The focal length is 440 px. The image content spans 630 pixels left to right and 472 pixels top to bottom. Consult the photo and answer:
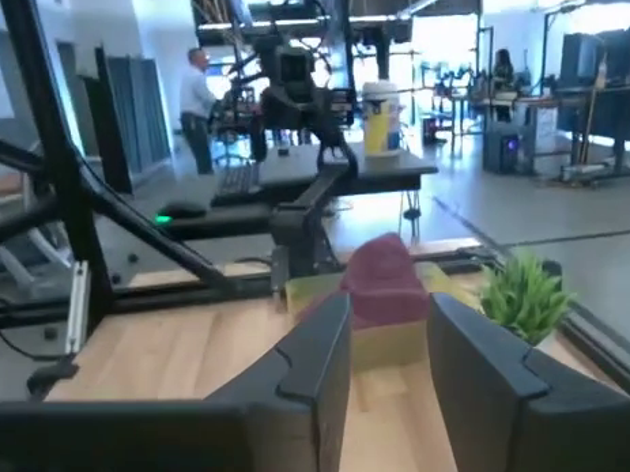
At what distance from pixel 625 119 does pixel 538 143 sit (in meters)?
0.80

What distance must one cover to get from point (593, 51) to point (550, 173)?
46.26 inches

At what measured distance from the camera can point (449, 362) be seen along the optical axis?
0.281 ft

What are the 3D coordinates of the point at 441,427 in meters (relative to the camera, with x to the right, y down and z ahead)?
(0.140, 0.212, 0.476)

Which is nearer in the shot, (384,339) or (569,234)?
(384,339)

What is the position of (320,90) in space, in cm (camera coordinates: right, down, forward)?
(0.9, -21.1, 64.1)

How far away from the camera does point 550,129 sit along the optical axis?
434.9 centimetres

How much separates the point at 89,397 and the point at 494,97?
193.44 inches

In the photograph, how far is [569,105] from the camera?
12.824ft

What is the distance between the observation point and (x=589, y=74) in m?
3.82

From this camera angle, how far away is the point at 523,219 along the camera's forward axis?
3.33 metres

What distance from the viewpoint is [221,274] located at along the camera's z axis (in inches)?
32.03

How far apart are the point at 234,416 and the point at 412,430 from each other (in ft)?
1.64

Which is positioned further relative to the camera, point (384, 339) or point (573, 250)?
point (573, 250)

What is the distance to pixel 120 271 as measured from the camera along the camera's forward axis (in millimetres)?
912

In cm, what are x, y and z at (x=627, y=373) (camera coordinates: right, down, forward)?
(37.4, 16.4, 49.4)

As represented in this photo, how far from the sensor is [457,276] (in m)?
0.82

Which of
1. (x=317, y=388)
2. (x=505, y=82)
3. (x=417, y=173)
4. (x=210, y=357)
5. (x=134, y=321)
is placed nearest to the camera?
(x=317, y=388)

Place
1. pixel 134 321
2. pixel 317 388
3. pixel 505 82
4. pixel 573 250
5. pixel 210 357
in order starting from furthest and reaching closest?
1. pixel 505 82
2. pixel 573 250
3. pixel 134 321
4. pixel 210 357
5. pixel 317 388

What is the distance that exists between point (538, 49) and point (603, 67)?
1.07 m

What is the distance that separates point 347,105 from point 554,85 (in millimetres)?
4482

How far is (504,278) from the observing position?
0.50m
